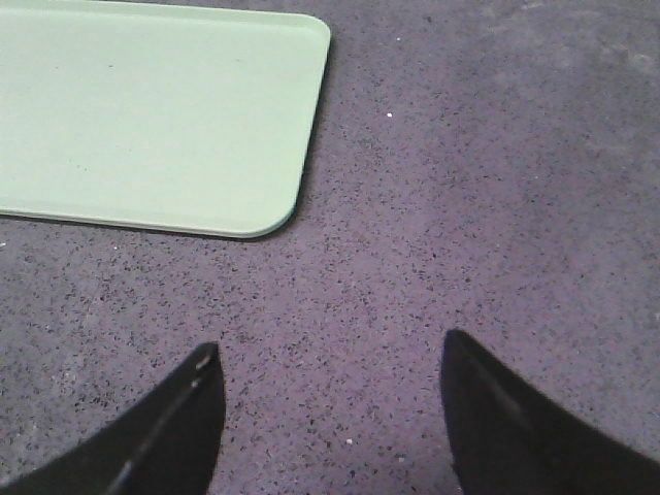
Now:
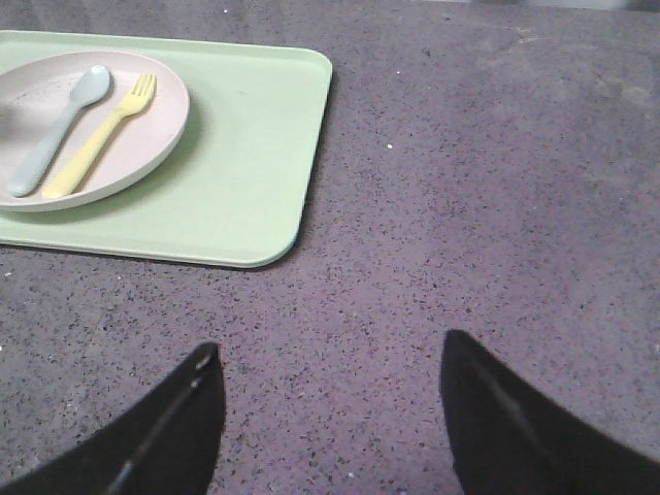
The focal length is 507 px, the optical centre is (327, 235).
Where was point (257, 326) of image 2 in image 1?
[255, 296]
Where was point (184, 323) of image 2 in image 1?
[181, 293]
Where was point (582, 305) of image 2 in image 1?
[582, 275]
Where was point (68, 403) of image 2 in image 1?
[66, 372]
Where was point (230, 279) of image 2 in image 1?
[227, 250]
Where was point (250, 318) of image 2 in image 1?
[248, 288]
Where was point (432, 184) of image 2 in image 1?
[432, 153]
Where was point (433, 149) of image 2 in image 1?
[434, 117]
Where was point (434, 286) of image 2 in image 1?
[434, 255]
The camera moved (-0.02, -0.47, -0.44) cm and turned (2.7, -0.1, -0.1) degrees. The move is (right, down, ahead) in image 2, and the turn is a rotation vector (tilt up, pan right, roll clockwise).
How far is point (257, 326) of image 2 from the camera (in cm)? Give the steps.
Same point in image 1: (255, 296)
Lens distortion: small
Corrected for the turn = (255, 296) rotated by (-2.7, 0.1, 0.1) degrees = (255, 320)
Parallax in y = 320 - 326 = -6 px, too small to triangulate
Depth by eye ≈ 32.4 cm
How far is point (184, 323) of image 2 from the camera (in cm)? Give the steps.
Same point in image 1: (181, 293)
Lens distortion: small
Corrected for the turn = (181, 293) rotated by (-2.7, 0.1, 0.1) degrees = (181, 317)
Parallax in y = 317 - 323 = -6 px, too small to triangulate
Depth by eye ≈ 32.6 cm
